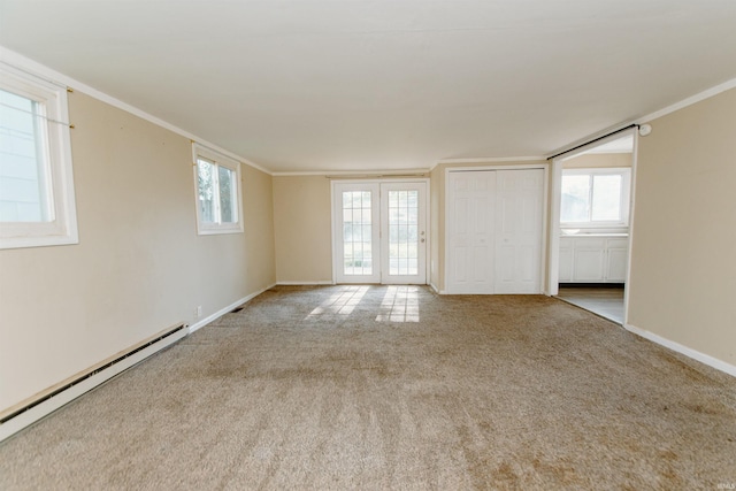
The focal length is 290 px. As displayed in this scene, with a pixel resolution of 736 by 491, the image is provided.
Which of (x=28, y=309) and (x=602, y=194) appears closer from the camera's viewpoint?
(x=28, y=309)

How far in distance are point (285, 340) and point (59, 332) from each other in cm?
168

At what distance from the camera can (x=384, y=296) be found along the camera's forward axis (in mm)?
4840

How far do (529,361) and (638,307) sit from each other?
160cm

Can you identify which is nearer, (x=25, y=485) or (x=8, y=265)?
(x=25, y=485)

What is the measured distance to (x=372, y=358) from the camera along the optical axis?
8.47ft

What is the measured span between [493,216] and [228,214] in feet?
13.6

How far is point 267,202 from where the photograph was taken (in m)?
5.46

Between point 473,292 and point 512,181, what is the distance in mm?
1933

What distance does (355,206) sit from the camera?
18.7 ft

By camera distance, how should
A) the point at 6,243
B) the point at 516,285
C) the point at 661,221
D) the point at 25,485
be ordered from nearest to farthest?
the point at 25,485 < the point at 6,243 < the point at 661,221 < the point at 516,285

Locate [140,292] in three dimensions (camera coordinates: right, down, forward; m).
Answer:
(-2.04, 0.42, 2.59)

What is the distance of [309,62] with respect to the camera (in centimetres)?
185

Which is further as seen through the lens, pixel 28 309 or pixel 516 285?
pixel 516 285

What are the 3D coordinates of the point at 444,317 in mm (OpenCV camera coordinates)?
(968, 917, 3662)

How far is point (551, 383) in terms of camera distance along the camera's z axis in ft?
7.04

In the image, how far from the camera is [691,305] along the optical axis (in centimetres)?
252

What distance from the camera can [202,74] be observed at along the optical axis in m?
1.99

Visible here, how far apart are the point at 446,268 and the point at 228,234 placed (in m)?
3.41

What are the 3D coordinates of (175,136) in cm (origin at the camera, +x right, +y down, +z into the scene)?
(-204, -116, 306)

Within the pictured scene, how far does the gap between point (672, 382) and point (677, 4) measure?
7.87ft

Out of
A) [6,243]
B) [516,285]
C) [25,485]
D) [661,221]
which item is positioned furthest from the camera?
[516,285]

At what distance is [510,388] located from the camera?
2.09 m
